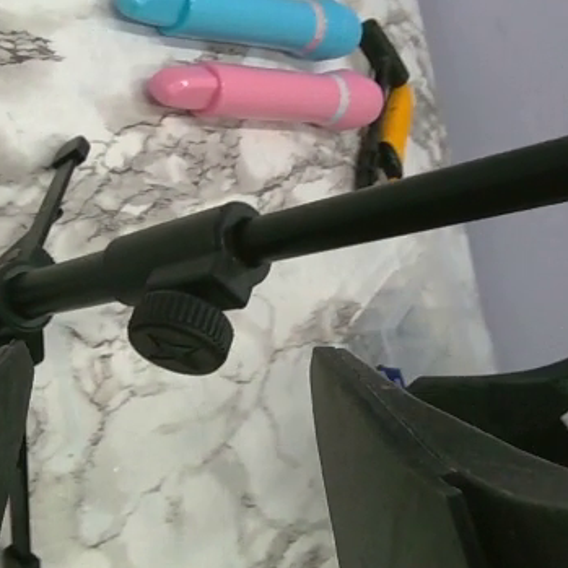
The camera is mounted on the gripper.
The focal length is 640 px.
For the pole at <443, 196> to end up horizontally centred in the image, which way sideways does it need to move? Left
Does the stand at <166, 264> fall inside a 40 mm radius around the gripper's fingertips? Yes
